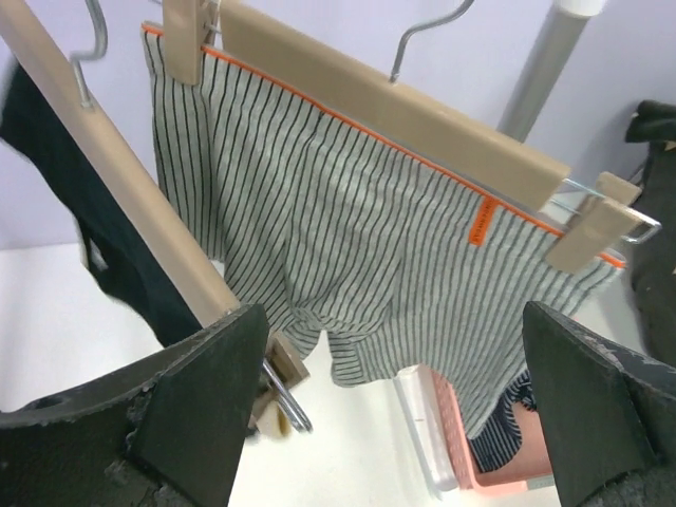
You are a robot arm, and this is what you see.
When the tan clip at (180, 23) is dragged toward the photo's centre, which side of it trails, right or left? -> left
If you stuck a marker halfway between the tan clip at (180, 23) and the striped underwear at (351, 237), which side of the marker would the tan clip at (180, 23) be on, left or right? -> left
